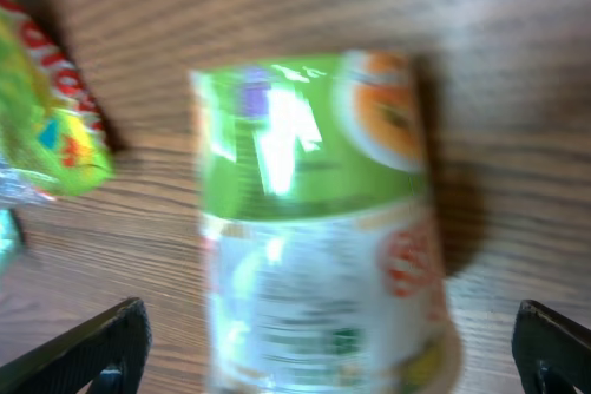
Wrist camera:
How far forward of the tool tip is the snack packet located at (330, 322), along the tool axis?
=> The along-axis distance from the fingertips to the snack packet located at (330, 322) works out to 0.3 in.
